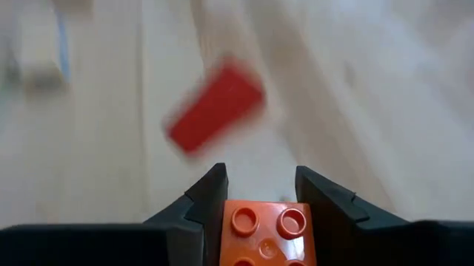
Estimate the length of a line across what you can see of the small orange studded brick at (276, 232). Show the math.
Actual size ~ 3.0 cm
Edges: (222, 232), (312, 232)
Size in pixels = 312 - 222 = 90 px
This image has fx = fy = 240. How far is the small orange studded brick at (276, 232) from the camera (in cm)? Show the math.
Depth = focal length * actual size / size in pixels = 240 * 3.0 / 90 = 8.0 cm
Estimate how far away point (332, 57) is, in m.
0.182
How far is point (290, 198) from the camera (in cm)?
12.5
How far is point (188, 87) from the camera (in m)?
0.165
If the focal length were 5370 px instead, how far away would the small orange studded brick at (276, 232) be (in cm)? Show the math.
Depth = focal length * actual size / size in pixels = 5370 * 3.0 / 90 = 179.0 cm
